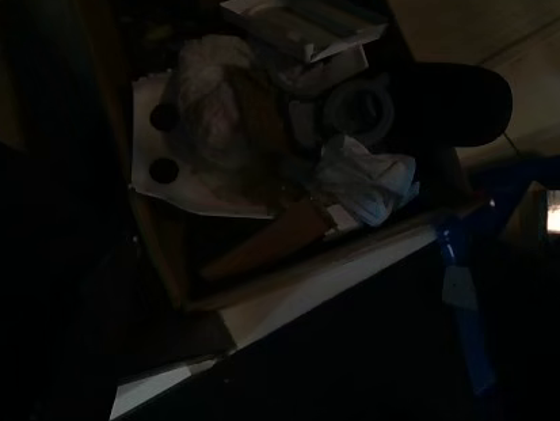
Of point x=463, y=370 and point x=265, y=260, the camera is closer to point x=265, y=260.
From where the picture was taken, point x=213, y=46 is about 52.3 cm away.
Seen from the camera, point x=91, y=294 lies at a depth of 8.5 cm.
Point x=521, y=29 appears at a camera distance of 65.4 cm.
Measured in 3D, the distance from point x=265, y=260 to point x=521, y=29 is 42.7 cm.
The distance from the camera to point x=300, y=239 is 49.1 cm.
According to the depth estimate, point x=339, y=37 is 51.6 cm from the camera.
